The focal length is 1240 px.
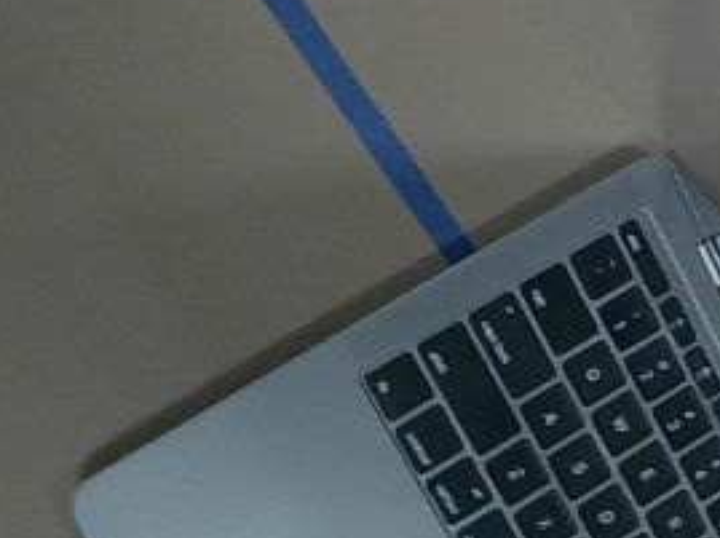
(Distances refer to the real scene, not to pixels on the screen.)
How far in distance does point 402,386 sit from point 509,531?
0.196ft

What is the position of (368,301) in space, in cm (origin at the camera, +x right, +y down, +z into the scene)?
(0.3, 1.0, 39.4)

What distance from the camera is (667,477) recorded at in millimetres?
406

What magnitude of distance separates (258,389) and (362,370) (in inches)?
1.27

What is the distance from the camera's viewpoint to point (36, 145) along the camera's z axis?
379 millimetres

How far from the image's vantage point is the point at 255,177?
1.266 ft

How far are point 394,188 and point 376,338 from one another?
0.047m

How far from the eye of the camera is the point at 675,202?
1.306ft

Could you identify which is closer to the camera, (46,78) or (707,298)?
(46,78)

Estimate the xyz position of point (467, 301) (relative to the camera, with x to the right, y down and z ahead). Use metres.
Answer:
(0.034, 0.010, 0.393)

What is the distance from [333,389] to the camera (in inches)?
15.37

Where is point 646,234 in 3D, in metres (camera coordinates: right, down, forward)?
(0.093, -0.011, 0.397)

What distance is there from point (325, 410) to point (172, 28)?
125mm

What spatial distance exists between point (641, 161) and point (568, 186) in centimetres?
2.5

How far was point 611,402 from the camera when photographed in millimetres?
401

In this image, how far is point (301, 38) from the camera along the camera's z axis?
15.06 inches

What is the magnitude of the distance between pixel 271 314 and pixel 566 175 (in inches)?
4.07

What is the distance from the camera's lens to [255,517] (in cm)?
39.3

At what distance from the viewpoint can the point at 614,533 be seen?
40.6 centimetres
